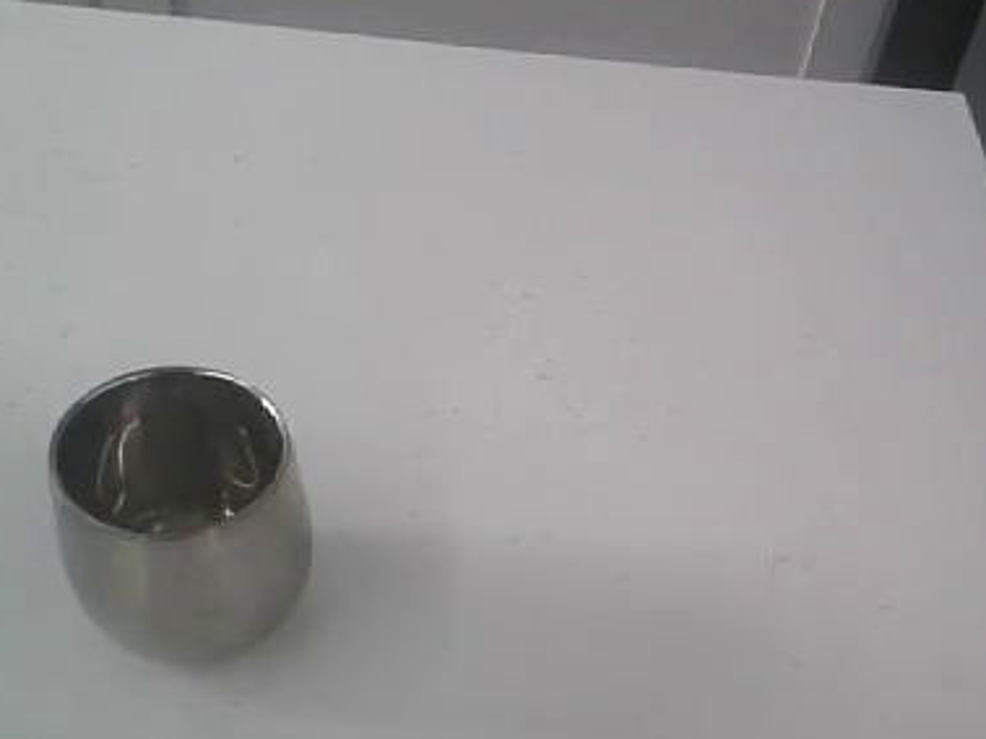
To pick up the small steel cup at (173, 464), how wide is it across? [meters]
0.069 m
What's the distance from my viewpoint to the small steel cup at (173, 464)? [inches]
16.3 in
